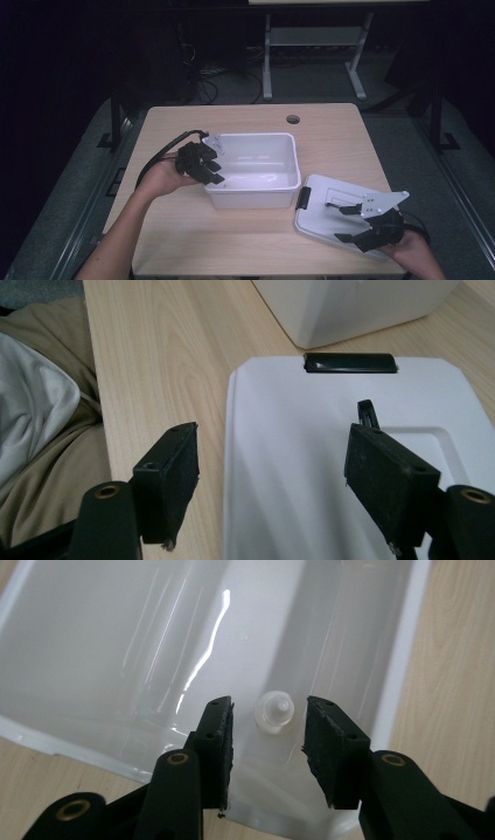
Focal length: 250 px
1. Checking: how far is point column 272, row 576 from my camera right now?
Maybe 249 millimetres.
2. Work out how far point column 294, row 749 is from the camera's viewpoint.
Roughly 225 millimetres from the viewpoint.
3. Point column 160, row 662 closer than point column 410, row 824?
No.
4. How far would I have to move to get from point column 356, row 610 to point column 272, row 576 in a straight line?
approx 88 millimetres
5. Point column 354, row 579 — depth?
The depth is 247 millimetres.
